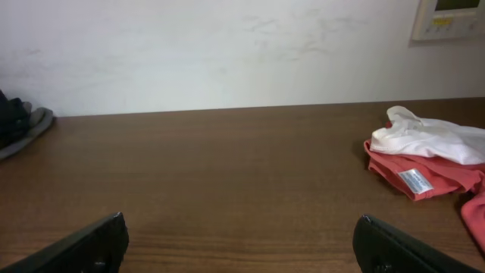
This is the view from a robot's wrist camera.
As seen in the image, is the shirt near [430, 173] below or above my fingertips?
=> The shirt near [430, 173] appears above the fingertips in the image.
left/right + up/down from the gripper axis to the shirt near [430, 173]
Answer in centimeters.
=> Move 25.9 cm right and 11.4 cm down.
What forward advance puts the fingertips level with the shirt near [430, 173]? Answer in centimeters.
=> Roughly 21.1 cm.
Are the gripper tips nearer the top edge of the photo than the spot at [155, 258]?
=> Yes.
